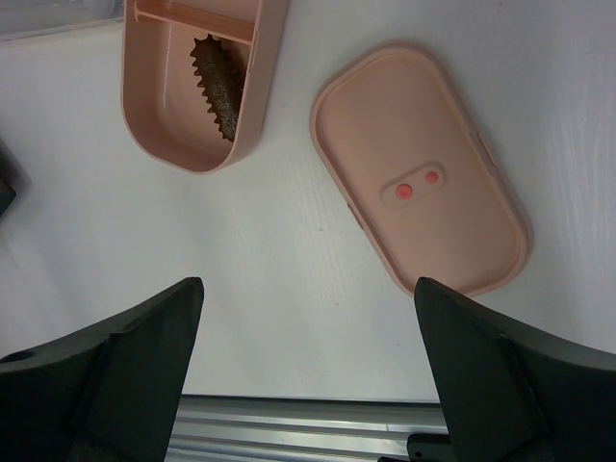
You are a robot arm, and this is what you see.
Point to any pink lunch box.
(154,106)
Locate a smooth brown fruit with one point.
This photo doesn't show any smooth brown fruit.
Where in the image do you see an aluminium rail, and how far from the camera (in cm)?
(308,433), 40 cm
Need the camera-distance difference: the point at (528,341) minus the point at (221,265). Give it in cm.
-27 cm
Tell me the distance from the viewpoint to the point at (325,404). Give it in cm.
38 cm
